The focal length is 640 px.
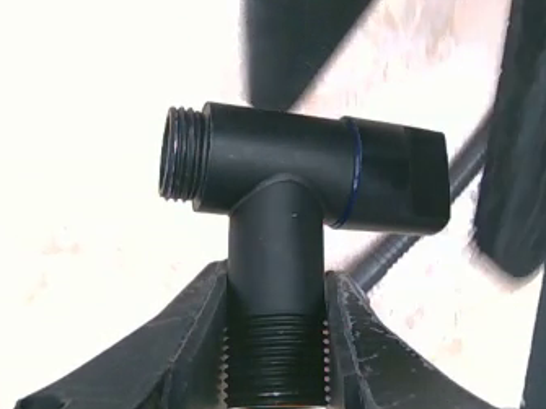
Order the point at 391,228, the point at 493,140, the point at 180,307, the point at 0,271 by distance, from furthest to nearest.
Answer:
the point at 0,271 > the point at 391,228 > the point at 180,307 > the point at 493,140

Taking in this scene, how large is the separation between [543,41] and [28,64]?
1.009ft

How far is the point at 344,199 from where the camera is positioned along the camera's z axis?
0.454 ft

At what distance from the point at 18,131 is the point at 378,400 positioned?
30.2 cm

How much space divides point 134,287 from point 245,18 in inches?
7.87

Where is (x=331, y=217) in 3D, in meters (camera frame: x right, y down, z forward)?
(0.013, 0.003, 0.141)

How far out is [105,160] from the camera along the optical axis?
13.22 inches

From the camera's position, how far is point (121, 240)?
0.33 metres

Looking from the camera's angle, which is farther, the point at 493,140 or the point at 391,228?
the point at 391,228

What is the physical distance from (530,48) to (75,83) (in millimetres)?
292

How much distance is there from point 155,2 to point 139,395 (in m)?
0.30

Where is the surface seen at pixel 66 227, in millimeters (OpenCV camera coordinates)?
(-105, 11, 333)

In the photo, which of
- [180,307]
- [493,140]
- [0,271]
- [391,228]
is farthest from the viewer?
[0,271]

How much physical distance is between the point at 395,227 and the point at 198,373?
67mm

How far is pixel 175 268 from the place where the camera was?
33.4cm

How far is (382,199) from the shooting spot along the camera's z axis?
0.14 meters

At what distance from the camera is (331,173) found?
0.448ft

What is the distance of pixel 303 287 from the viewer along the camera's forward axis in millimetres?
127

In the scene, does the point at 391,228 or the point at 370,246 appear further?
the point at 370,246

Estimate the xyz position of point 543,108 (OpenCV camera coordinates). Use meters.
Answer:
(0.038, -0.014, 0.087)

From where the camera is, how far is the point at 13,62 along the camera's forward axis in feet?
1.11

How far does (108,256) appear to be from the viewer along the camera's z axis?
1.092 feet

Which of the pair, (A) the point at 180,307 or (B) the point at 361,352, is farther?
(A) the point at 180,307
